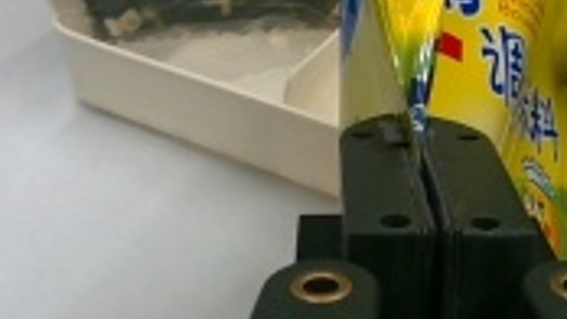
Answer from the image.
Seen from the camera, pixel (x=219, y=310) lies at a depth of 30.2 centimeters.
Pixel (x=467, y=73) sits 13.4 centimeters from the camera.
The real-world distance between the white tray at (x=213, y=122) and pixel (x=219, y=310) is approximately 10.2 centimeters.
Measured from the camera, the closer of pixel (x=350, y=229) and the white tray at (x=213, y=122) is pixel (x=350, y=229).
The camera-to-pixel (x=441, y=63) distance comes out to 13.1 centimeters.
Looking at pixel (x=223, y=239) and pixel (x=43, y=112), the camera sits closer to pixel (x=223, y=239).
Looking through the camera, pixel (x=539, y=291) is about 7.3 centimeters away.
